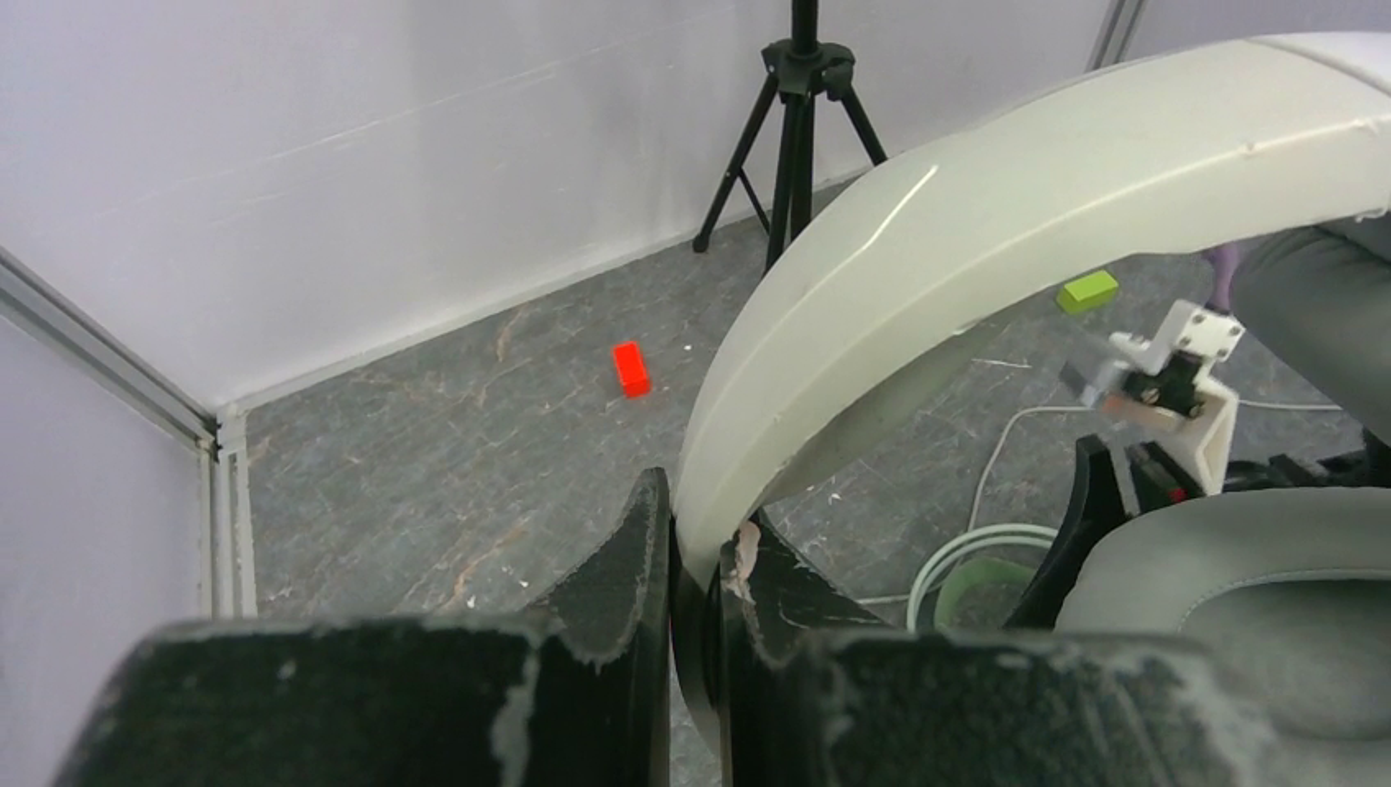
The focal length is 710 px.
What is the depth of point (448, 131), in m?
0.662
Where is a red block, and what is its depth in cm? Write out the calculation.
Position in the image: (630, 368)
Opposite edges: (622, 342), (639, 396)
Size in pixels = √((639 − 622)² + (396 − 342)²) = 57 px
True size ≈ 5.8 cm
Distance = focal length × true size / size in pixels = 710 × 5.8 / 57 = 72.2 cm
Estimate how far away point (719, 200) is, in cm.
73.0
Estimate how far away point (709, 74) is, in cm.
72.9
